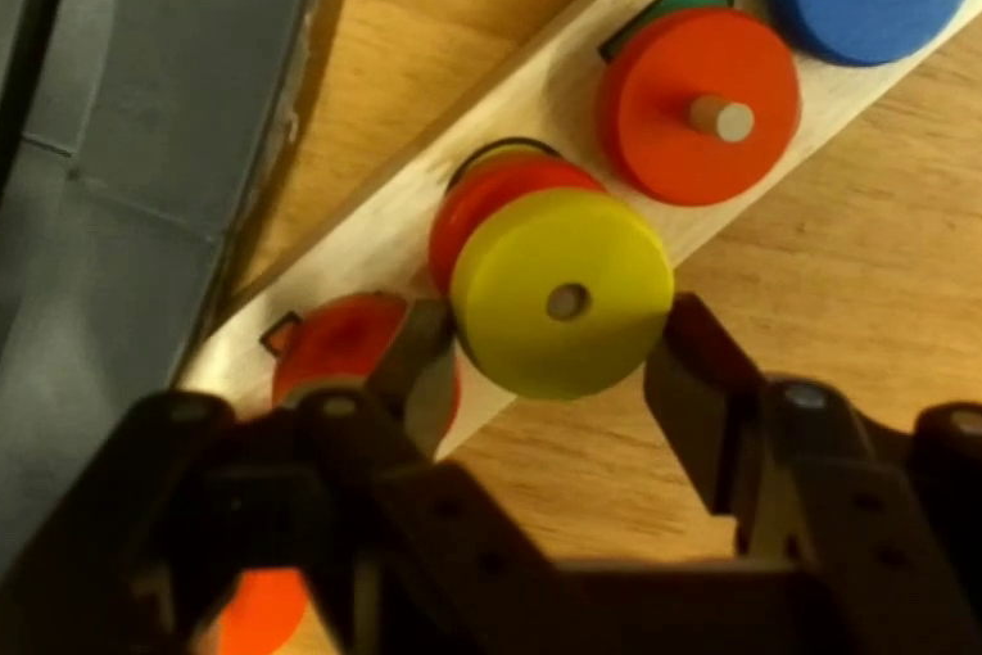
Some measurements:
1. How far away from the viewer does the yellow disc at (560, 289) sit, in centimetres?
15.4
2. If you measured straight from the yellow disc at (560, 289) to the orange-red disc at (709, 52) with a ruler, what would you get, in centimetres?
5.1
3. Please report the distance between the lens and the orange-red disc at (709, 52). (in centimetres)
16.6
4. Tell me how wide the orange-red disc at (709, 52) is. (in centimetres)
3.6
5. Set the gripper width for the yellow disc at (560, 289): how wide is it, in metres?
0.035
